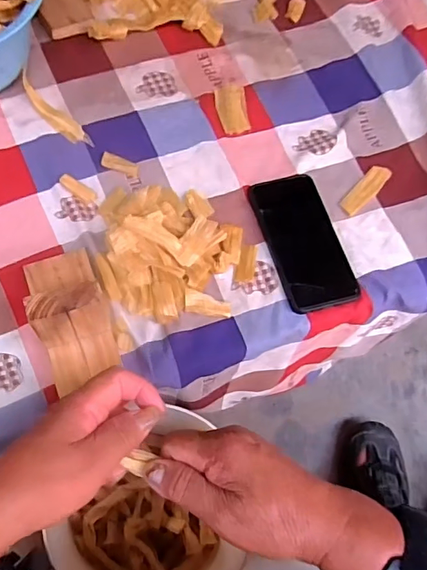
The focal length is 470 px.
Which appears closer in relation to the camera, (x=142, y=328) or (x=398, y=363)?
(x=142, y=328)

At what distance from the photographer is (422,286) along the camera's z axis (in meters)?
0.556

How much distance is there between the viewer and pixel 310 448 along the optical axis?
82.5 centimetres

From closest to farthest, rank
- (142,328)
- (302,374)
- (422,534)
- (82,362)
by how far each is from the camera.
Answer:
(422,534)
(82,362)
(142,328)
(302,374)

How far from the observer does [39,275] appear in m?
0.471

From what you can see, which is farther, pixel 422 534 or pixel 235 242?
pixel 235 242

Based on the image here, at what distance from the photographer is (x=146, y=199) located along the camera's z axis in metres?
0.519

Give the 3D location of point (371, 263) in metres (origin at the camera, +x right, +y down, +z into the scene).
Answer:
(0.171, -0.019, 0.557)

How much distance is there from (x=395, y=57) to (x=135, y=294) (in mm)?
468

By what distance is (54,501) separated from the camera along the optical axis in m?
0.258

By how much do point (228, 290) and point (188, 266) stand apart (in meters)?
0.051

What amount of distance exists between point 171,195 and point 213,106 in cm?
14.3

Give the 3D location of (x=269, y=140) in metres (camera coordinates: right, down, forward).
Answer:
(0.062, -0.168, 0.612)

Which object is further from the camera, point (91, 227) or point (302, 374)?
point (302, 374)

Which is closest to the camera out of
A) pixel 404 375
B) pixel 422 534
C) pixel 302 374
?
pixel 422 534

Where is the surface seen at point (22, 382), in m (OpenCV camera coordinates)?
(-0.194, 0.099, 0.443)

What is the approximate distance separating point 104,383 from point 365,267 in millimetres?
352

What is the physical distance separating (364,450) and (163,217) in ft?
1.710

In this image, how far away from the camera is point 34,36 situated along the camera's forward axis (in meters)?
0.634

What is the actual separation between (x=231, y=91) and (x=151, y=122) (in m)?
0.108

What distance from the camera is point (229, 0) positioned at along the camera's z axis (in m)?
0.703

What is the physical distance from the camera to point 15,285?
1.612 ft

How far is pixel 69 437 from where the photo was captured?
10.60 inches
